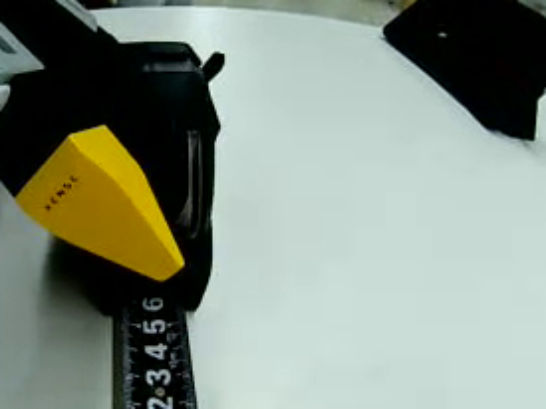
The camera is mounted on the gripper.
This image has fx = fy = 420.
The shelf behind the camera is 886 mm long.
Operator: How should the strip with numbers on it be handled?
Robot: Gently, without bending or creasing it.
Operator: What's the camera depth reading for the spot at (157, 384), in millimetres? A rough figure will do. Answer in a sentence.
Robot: The range from the camera to the spot at (157, 384) is 113 mm.
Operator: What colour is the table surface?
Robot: The table surface is white.
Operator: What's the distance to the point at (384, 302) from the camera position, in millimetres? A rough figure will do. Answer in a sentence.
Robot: Measured from the camera, the point at (384, 302) is 188 mm away.
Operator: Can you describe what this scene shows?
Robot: A gripper with a yellow fingertip is at the left, next to a black object with a numbered strip running toward the bottom of the view. They are over a pale, mostly empty table with a curved far edge. Another dark object sits at the upper right.
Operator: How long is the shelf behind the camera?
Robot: 886 mm
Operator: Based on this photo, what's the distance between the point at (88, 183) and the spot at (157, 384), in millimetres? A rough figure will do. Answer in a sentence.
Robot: The real-world distance between the point at (88, 183) and the spot at (157, 384) is approximately 63 mm.
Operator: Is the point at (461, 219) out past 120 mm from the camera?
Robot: Yep
